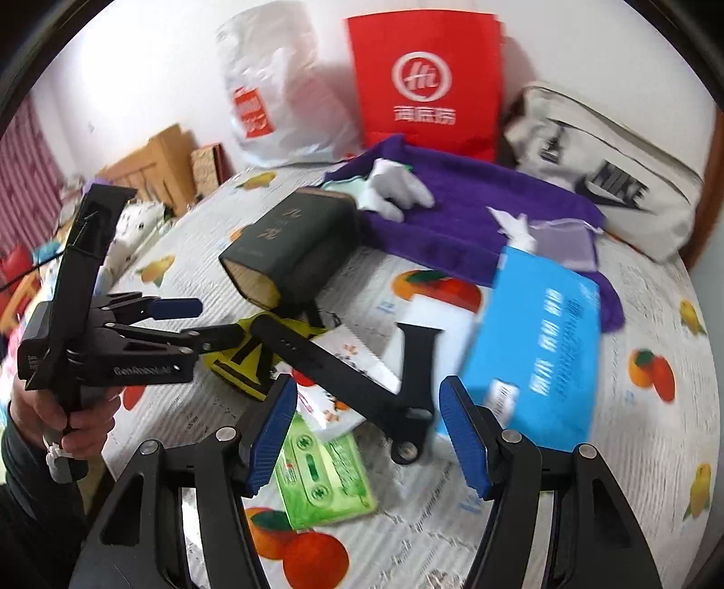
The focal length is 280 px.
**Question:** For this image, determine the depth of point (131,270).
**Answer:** 34.1 cm

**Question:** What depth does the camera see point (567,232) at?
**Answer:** 24.2 cm

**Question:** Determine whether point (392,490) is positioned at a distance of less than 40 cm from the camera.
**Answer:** yes

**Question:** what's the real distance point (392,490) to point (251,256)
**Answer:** 20.3 cm

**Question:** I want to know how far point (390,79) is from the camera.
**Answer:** 32.4 cm

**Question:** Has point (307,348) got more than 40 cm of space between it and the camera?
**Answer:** no

